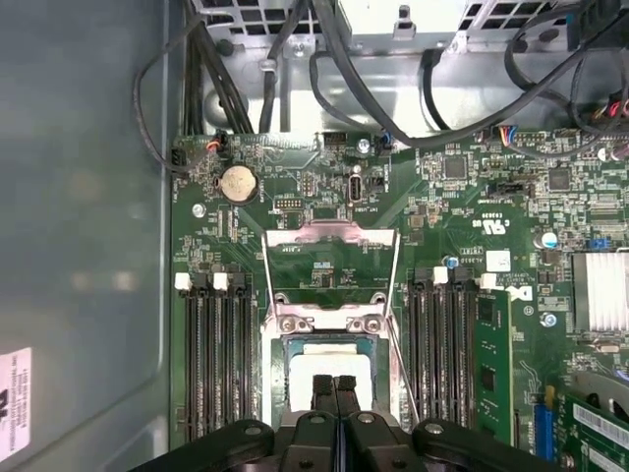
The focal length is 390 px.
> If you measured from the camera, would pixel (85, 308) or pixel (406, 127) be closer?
pixel (85, 308)
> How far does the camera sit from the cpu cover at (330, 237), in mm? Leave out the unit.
219
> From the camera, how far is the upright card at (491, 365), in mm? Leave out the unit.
192
